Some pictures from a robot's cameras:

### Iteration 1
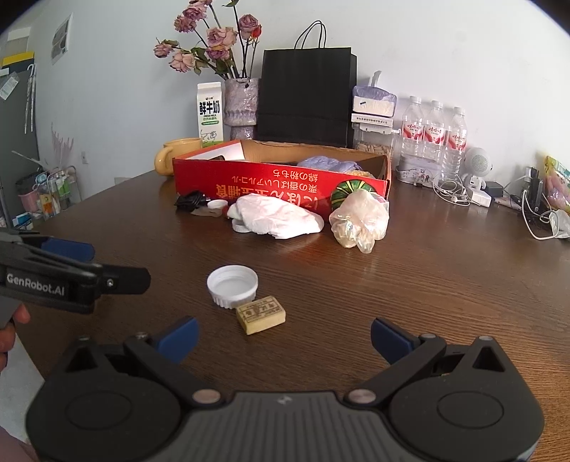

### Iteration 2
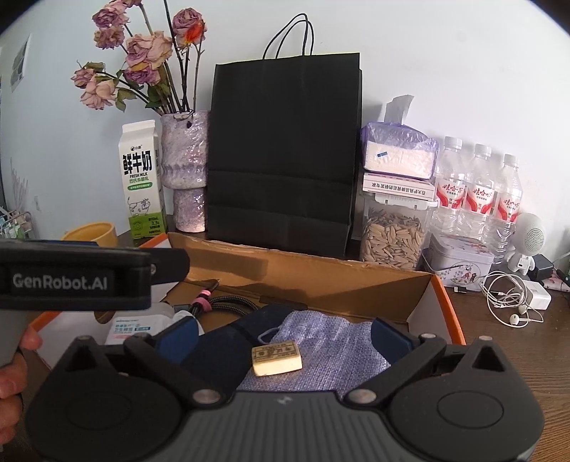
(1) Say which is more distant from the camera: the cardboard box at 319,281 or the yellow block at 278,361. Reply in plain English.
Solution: Given the cardboard box at 319,281 and the yellow block at 278,361, the farther one from the lens is the cardboard box.
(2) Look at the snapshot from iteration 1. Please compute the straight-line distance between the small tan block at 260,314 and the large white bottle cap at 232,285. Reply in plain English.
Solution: The vector from the small tan block at 260,314 to the large white bottle cap at 232,285 has a length of 4.0cm.
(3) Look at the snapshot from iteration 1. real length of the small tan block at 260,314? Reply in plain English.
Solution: The span of the small tan block at 260,314 along its longest direction is 3.3cm.
